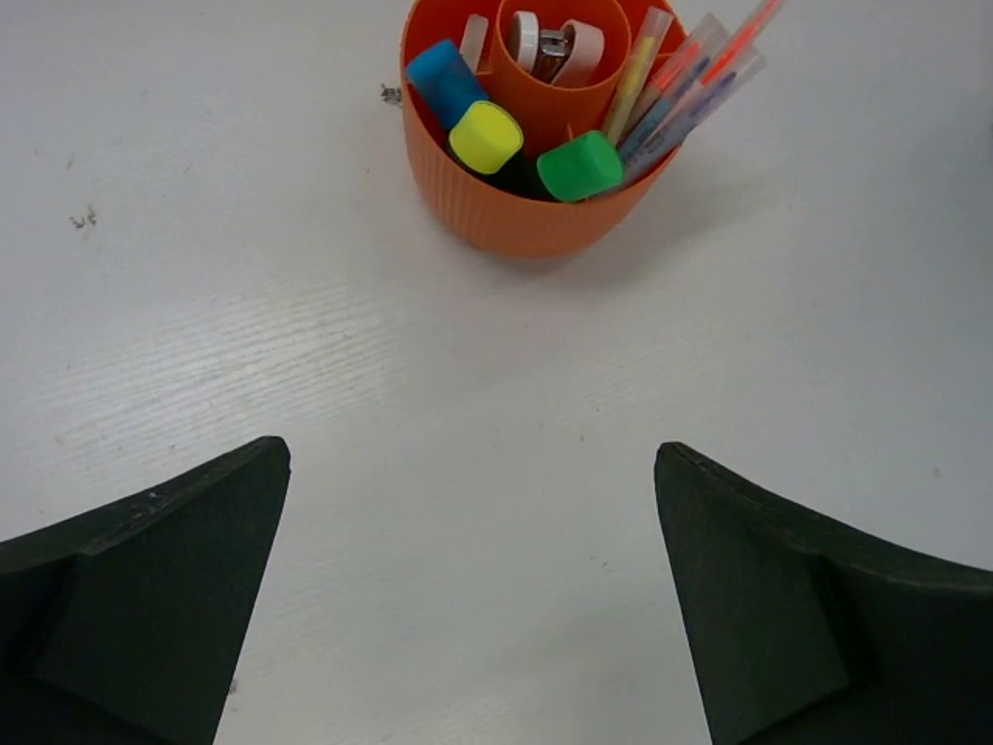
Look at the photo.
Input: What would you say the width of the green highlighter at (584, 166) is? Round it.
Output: roughly 1 in
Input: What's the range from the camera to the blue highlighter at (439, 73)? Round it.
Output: roughly 11 in
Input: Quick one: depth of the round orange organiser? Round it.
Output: roughly 12 in
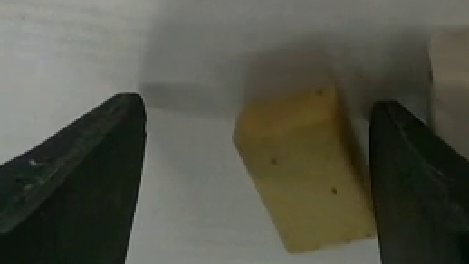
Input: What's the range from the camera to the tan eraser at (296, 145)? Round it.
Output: roughly 5 in
